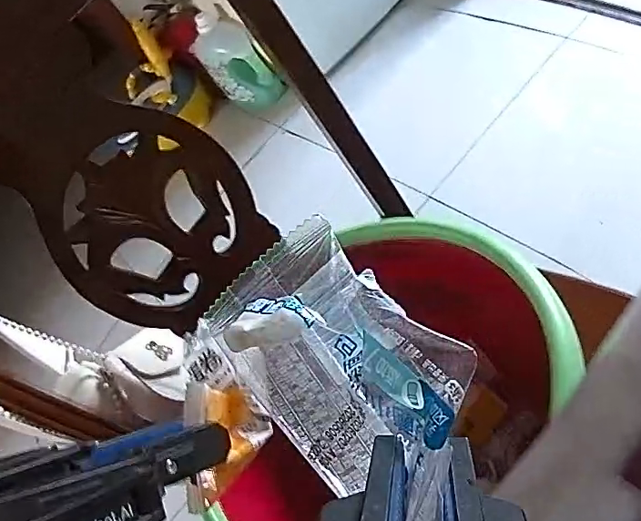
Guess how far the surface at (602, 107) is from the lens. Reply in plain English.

It's about 44.0 inches away.

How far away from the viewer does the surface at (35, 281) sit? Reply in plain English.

73.1 inches or so.

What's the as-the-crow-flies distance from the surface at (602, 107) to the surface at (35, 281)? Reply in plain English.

Just about 73.3 inches.

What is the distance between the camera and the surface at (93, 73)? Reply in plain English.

Depth: 14.9 inches.

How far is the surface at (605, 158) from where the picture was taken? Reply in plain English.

About 41.5 inches.

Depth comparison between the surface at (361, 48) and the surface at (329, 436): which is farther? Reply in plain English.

The surface at (361, 48) is further.

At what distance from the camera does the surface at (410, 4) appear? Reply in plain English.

Looks like 64.8 inches.

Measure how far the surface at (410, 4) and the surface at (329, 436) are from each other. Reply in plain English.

I'd say 68.9 inches.

